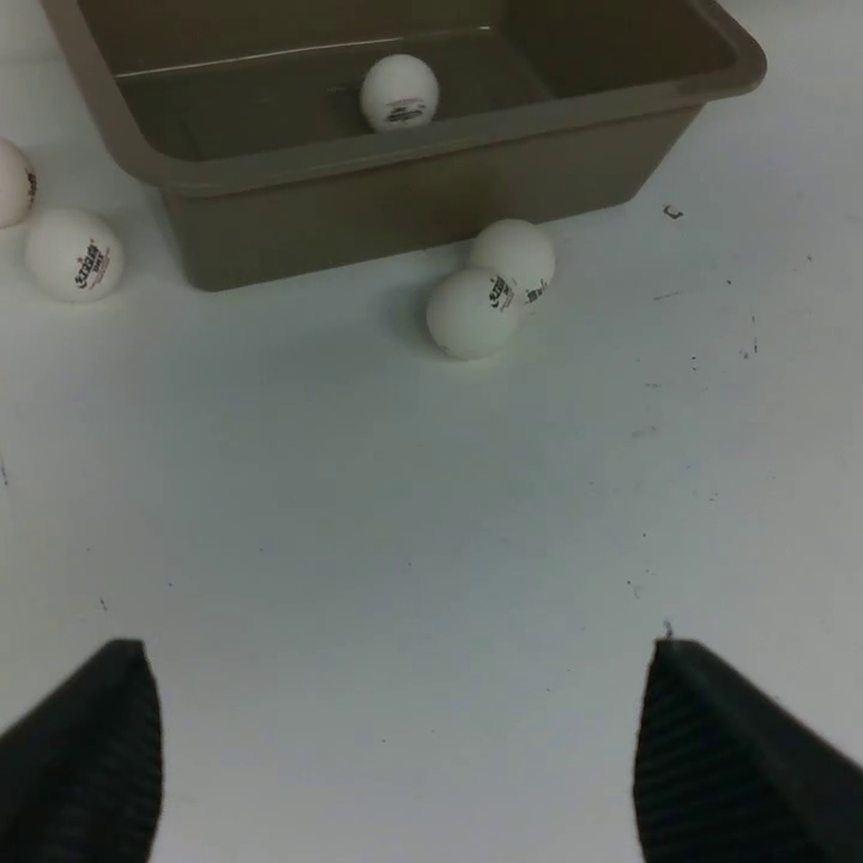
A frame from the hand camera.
Q: Which half of the picture (right or left) would you mask so that the white ball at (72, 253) disappears?
A: left
Q: If the camera swivels sideways, in which direction, left or right, does the white ball get centred before it is lost?
A: left
